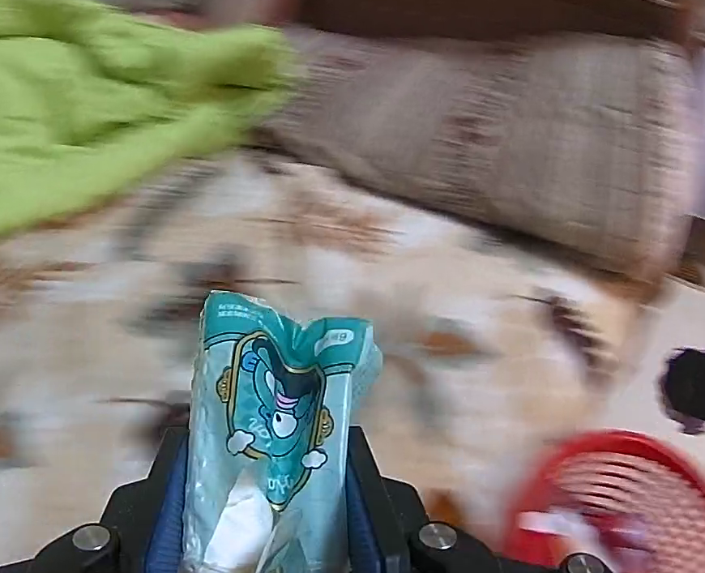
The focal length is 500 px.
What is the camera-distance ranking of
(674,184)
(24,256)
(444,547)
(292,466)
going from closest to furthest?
(444,547)
(292,466)
(24,256)
(674,184)

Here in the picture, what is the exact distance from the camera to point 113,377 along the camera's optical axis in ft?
1.061

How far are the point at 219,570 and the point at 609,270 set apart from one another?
543mm

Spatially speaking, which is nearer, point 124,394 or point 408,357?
point 124,394

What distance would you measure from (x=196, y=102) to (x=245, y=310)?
610 millimetres

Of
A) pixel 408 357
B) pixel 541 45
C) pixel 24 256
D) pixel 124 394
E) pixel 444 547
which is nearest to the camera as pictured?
pixel 444 547

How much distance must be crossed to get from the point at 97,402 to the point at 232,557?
26.5 centimetres

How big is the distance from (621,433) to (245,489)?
13.48 inches

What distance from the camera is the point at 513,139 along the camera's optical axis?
1.813 ft

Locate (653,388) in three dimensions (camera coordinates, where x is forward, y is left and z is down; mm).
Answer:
(404, -291, 90)

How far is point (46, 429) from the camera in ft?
0.897

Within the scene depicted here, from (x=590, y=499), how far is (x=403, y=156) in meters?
0.439

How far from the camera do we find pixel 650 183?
18.27 inches

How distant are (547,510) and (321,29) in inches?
35.50

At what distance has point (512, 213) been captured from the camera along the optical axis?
531 mm

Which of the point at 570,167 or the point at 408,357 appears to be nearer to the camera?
the point at 408,357

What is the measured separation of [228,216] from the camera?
0.534 metres

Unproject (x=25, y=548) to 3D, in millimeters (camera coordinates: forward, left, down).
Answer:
(203, 176, 146)

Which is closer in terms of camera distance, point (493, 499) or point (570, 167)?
point (493, 499)

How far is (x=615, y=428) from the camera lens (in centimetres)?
35.7

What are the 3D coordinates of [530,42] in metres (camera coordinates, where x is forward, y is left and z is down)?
(0.642, -0.275, -0.357)

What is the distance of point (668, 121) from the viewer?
0.469 metres

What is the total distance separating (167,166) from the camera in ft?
2.019
